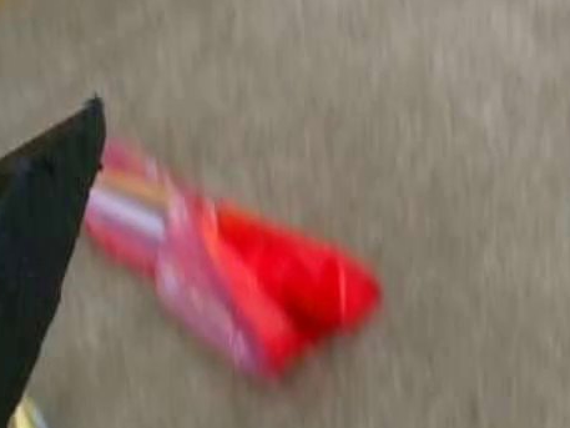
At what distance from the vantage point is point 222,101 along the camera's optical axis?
461 mm

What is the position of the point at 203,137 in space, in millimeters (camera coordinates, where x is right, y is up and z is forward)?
(-59, 43, 446)

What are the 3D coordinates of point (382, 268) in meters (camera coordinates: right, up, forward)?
(0.061, -0.024, 0.377)

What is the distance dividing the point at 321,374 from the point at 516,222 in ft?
0.47

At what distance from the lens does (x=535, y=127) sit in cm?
40.9

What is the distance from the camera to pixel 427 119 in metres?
0.43

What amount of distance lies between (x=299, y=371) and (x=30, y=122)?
0.27 meters

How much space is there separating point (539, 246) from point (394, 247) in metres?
0.09

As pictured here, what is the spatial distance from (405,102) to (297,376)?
0.569ft

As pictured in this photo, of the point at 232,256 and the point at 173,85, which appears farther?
the point at 173,85

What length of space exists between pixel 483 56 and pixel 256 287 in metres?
0.23

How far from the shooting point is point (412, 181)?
40.3 cm

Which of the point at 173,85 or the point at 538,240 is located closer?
the point at 538,240

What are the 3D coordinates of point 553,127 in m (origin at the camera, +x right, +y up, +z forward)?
(0.186, 0.045, 0.407)

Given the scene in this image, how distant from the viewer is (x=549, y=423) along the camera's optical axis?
321 millimetres

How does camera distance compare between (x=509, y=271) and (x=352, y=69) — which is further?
(x=352, y=69)

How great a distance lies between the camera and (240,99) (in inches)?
18.13

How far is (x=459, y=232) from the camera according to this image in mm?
380

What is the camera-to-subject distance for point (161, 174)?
1.331 ft

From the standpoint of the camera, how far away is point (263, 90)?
0.46 m

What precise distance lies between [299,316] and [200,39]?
0.768 ft
